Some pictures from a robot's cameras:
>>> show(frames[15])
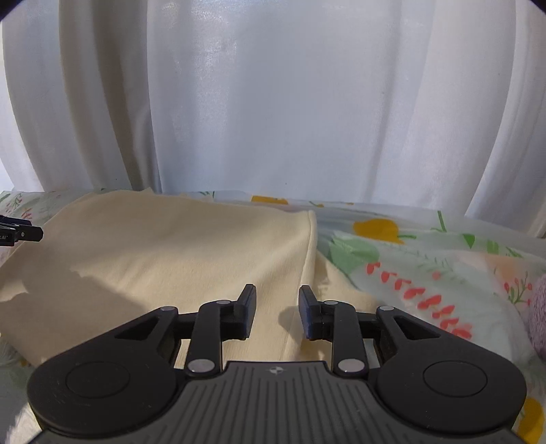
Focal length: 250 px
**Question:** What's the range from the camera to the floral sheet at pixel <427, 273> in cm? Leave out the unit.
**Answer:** 22.5

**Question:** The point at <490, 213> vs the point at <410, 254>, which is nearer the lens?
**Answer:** point at <410, 254>

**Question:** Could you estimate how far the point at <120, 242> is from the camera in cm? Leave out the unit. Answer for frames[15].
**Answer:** 26.8

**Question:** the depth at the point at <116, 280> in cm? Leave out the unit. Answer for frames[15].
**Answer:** 21.9

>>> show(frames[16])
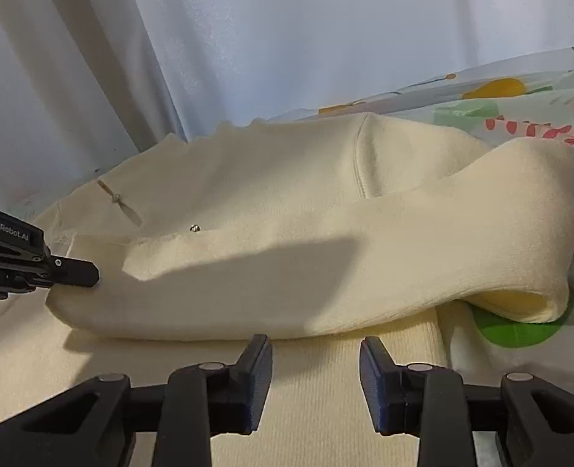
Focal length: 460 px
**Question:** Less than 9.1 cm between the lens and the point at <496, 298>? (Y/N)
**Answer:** N

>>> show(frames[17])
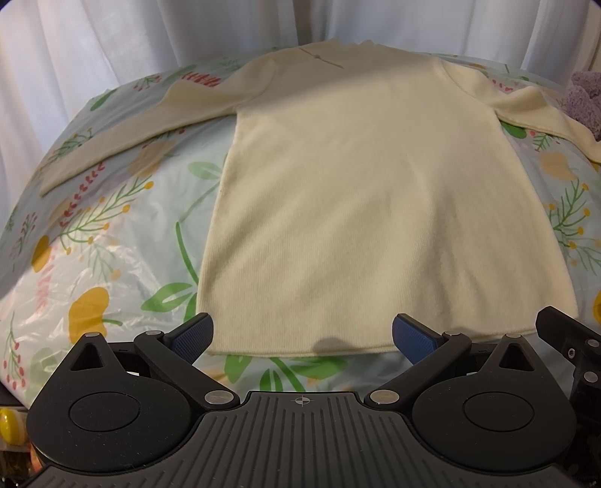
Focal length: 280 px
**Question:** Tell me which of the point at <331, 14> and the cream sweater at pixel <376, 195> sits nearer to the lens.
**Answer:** cream sweater at pixel <376, 195>

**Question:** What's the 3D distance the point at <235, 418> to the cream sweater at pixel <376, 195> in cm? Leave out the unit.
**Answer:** 25.4

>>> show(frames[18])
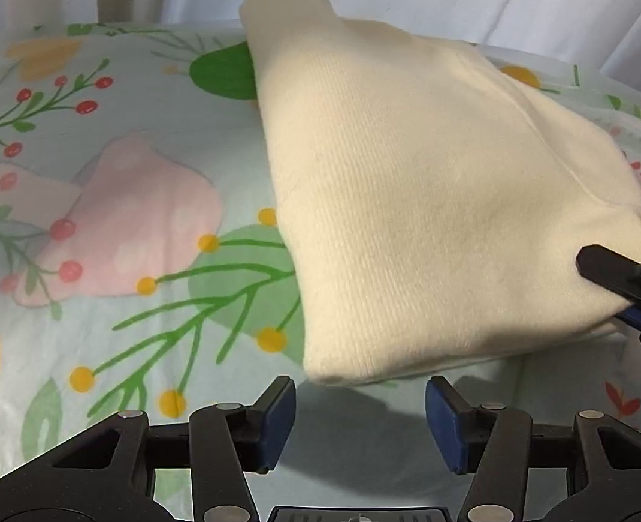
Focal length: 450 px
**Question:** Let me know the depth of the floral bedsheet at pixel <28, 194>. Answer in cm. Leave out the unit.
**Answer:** 19.4

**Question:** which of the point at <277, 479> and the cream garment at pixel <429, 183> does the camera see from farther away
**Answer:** cream garment at pixel <429, 183>

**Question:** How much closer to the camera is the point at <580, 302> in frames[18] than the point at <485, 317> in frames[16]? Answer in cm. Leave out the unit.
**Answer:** 3.4

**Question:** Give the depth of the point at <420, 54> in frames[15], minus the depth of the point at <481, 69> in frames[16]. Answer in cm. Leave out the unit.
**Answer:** -20.4

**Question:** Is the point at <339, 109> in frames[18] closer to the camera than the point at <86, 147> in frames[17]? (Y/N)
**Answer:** Y

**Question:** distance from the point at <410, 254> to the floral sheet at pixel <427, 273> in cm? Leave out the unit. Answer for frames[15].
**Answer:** 3.2

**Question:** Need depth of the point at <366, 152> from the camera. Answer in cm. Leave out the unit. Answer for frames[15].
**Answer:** 32.1

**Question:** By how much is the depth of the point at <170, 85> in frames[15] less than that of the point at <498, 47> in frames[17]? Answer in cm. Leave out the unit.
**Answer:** 13.2

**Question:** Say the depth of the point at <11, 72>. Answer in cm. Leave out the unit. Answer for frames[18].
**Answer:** 23.4

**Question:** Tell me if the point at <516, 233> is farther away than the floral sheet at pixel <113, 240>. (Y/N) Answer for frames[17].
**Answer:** N

